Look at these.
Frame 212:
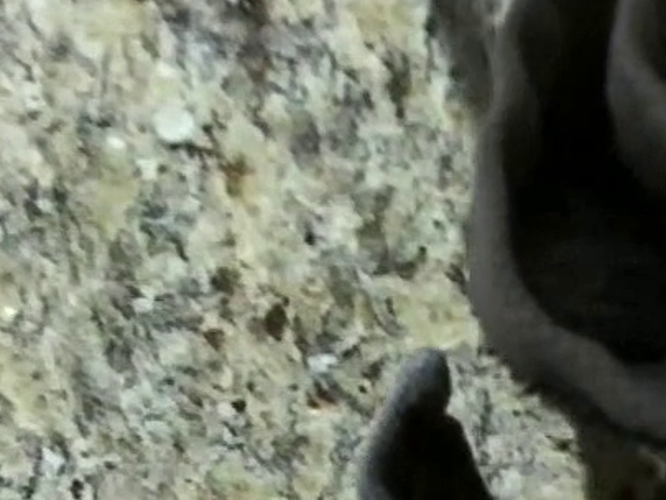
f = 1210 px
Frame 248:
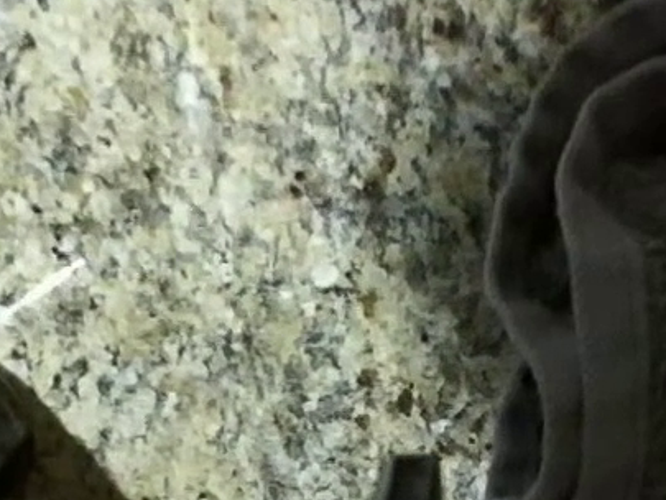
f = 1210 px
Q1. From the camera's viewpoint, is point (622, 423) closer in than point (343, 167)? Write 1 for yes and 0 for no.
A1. 1

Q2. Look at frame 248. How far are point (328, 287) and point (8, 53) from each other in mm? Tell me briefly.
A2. 128 mm

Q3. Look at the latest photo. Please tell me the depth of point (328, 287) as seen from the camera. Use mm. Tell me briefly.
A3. 430 mm from the camera.

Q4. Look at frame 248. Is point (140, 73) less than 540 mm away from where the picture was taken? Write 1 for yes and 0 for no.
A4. 1

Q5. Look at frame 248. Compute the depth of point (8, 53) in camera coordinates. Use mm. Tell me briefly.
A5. Somewhere near 434 mm.

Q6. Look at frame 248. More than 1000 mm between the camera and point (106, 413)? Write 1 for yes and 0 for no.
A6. 0

